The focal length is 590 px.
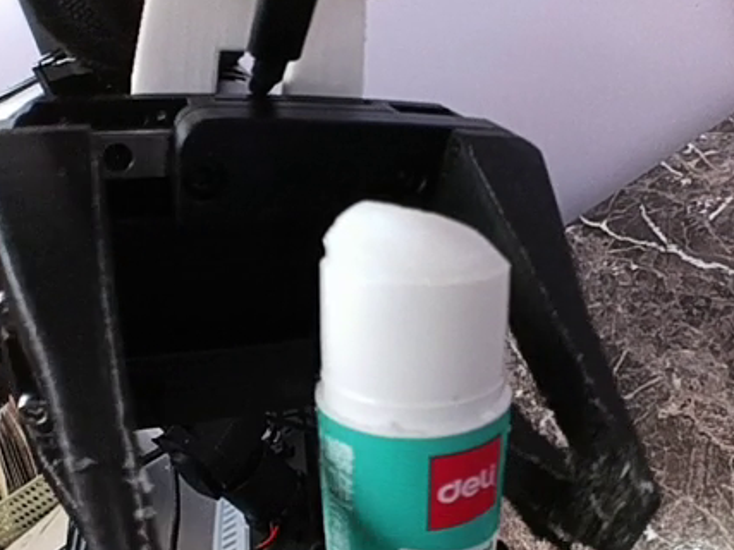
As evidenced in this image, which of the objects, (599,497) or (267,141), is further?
(267,141)

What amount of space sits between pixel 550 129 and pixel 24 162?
0.61 m

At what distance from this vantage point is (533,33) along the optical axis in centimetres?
57.2

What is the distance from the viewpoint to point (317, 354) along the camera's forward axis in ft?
0.43

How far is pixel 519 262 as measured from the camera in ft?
0.31

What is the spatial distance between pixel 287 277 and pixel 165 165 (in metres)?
0.03

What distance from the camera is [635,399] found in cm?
39.1

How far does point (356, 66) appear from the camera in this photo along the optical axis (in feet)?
0.43

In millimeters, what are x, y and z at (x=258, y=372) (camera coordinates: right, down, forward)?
(-24, 21, 127)

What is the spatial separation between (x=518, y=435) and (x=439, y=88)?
1.758 ft

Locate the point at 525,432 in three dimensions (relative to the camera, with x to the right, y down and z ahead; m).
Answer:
(0.027, 0.028, 0.098)

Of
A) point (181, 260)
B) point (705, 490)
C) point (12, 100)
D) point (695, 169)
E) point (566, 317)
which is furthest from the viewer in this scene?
point (695, 169)

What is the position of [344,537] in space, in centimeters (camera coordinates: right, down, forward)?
(-0.3, 3.1, 6.5)

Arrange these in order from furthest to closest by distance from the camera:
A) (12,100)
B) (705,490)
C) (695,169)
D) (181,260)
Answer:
(695,169) → (705,490) → (12,100) → (181,260)

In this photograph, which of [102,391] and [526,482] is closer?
[102,391]

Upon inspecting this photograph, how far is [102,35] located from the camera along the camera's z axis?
0.486ft

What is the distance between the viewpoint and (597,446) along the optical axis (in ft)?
0.25

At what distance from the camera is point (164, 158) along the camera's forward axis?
0.11 m

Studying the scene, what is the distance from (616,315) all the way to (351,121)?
1.393ft

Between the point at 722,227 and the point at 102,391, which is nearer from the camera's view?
the point at 102,391

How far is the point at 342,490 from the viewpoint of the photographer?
63 millimetres

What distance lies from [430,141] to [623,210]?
527mm

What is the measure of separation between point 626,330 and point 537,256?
0.40 metres
